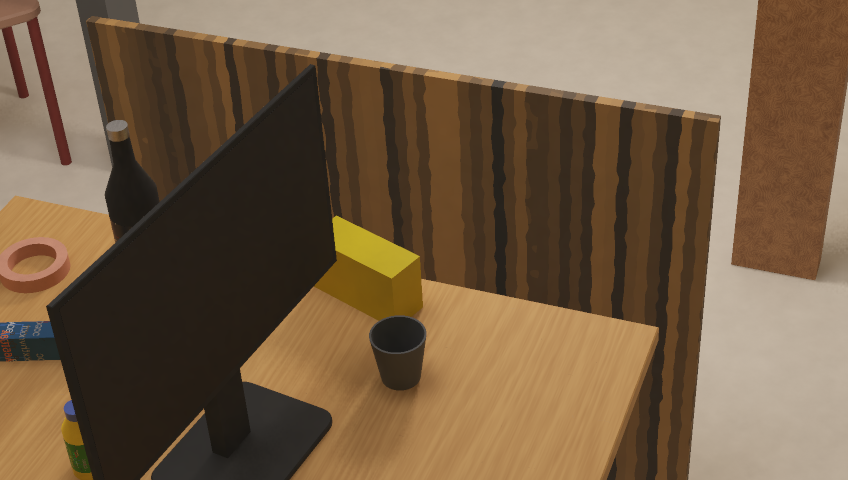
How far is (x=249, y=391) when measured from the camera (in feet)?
6.821

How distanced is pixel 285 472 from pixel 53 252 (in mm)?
629

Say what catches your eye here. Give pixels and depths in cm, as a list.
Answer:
- cup (399, 350): 210.9 cm

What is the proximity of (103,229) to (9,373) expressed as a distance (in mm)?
344

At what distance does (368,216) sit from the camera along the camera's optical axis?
104.72 inches

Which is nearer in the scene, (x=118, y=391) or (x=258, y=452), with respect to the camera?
(x=118, y=391)

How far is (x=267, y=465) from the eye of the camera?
1967 mm

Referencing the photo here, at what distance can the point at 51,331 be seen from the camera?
2.147m

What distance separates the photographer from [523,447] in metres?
1.983

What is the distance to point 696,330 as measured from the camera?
8.350 ft

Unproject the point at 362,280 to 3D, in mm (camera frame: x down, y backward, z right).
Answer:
(59, -2172, -90)

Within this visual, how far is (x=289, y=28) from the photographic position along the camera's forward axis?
14.260 ft

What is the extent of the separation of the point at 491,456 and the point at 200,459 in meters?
0.388

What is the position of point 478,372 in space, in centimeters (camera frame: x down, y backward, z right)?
(18.8, -210.1, 7.7)

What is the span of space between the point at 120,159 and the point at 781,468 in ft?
4.904

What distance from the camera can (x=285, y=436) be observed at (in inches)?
79.01

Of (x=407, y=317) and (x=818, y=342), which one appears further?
(x=818, y=342)

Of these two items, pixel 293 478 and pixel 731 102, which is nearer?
pixel 293 478
